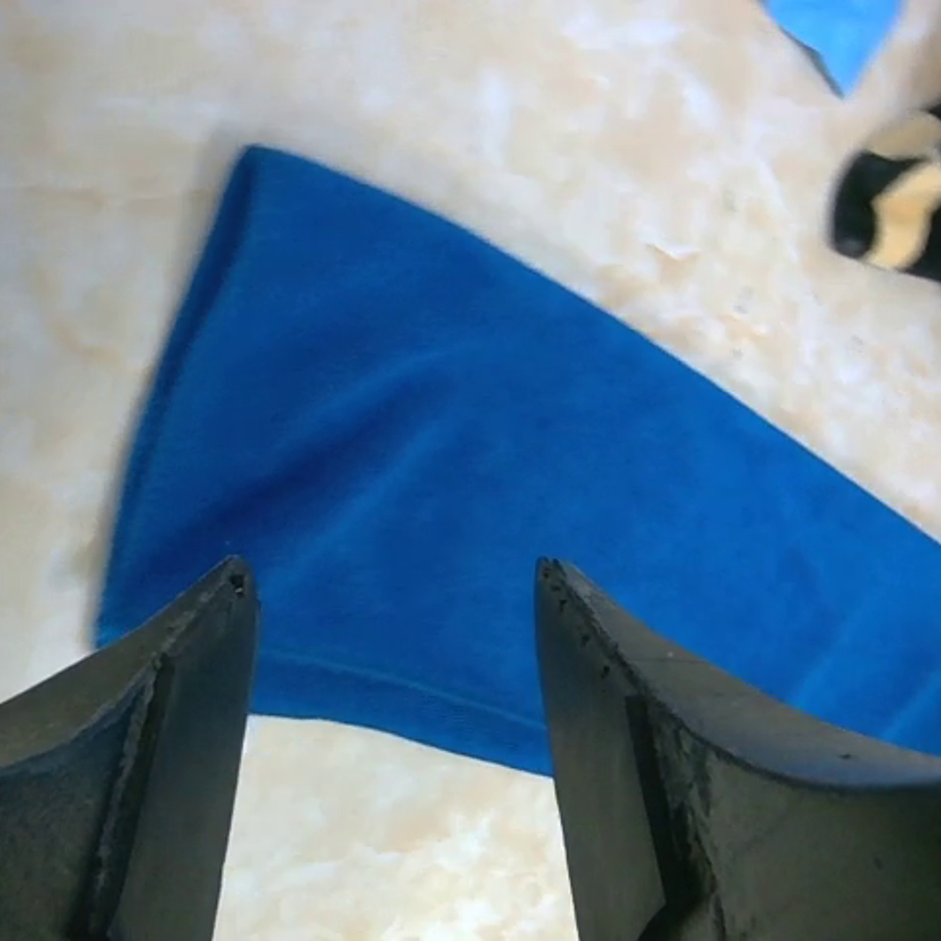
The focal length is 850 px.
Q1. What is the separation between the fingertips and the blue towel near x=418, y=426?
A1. 11.3 cm

